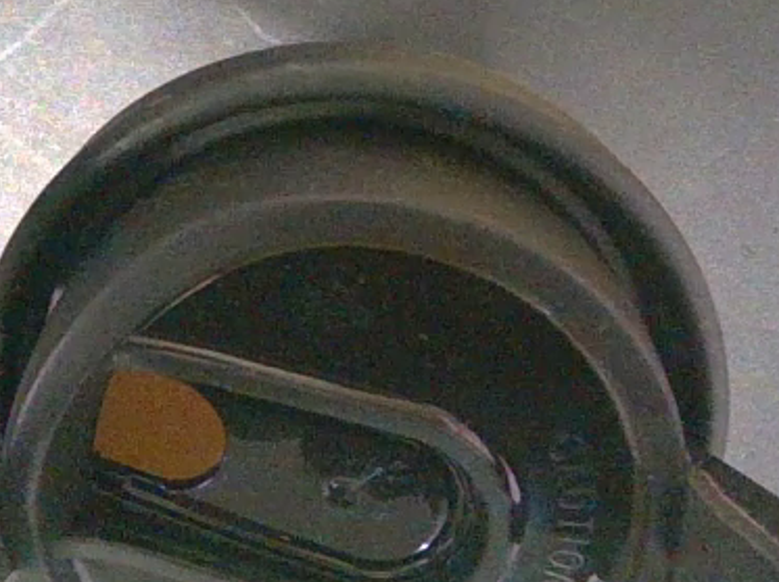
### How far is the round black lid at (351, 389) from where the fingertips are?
~20 millimeters

